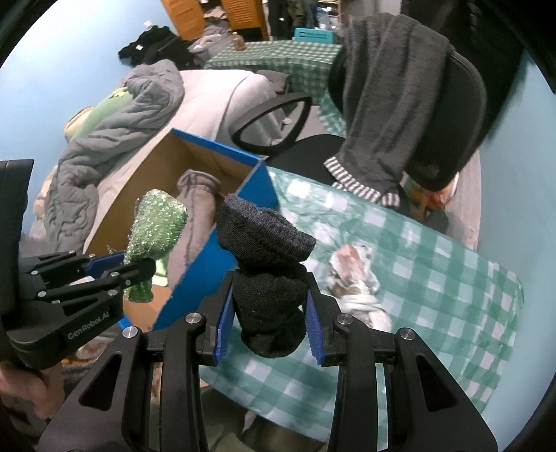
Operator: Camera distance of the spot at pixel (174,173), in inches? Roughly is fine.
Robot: 16 inches.
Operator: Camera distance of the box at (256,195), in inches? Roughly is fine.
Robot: 12 inches.
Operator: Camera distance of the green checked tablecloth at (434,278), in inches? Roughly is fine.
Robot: 10 inches.
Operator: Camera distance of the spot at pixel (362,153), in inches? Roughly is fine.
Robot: 22 inches.
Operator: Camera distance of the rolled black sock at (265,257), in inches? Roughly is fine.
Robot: 4 inches.
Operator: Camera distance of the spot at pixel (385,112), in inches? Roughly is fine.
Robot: 17 inches.
